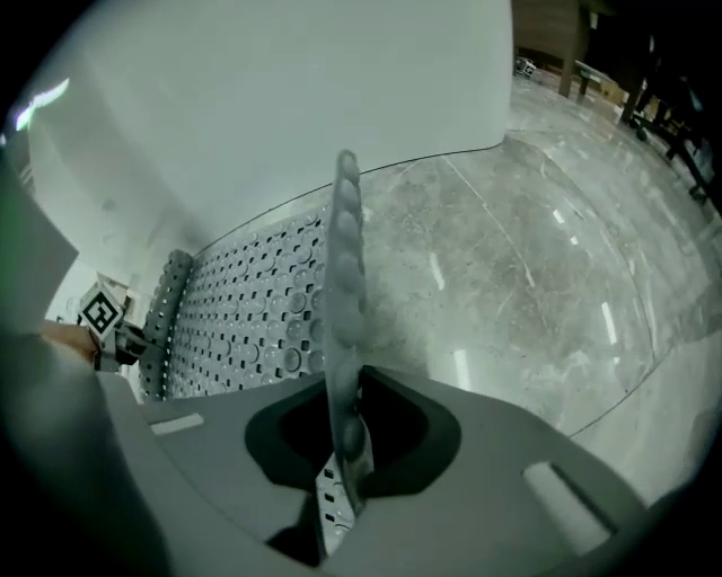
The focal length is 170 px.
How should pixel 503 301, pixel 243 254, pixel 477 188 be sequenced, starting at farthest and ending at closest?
pixel 243 254 > pixel 477 188 > pixel 503 301

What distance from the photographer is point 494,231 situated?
0.12 meters

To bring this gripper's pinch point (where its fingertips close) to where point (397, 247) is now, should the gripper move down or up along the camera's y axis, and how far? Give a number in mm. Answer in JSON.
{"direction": "up", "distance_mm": 88}

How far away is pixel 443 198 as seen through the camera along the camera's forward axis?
160 mm

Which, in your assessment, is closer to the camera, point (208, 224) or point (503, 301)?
point (503, 301)

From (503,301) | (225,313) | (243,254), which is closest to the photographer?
(503,301)

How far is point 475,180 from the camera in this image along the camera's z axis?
15.2cm

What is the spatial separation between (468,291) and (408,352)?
0.07m

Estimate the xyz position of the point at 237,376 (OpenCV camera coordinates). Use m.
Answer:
(-0.136, 0.101, 0.152)

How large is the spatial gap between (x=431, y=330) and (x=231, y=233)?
1.231 ft

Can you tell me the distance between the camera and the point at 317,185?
0.757 ft

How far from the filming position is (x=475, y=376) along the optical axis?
0.10 metres

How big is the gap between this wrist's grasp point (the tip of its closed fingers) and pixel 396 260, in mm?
94

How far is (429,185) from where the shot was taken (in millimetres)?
172

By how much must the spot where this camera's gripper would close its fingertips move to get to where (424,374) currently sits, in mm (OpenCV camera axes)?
(53, 10, 2)

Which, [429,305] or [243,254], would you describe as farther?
[243,254]

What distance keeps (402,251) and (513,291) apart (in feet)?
0.32

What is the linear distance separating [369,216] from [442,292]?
108mm

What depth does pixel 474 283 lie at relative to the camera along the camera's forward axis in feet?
0.39

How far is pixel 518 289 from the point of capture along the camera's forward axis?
101 mm

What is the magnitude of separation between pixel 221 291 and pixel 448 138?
385 millimetres

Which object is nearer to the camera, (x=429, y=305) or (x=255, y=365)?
(x=429, y=305)

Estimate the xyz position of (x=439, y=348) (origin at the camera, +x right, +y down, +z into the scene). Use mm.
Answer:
(57, 46, 112)

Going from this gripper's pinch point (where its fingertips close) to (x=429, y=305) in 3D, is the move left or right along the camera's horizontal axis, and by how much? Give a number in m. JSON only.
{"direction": "right", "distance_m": 0.060}

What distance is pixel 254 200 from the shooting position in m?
0.24

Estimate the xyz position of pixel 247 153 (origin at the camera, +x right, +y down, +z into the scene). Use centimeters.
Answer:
(-15.2, -17.8, 17.2)

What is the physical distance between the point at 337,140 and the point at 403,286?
7.78 inches
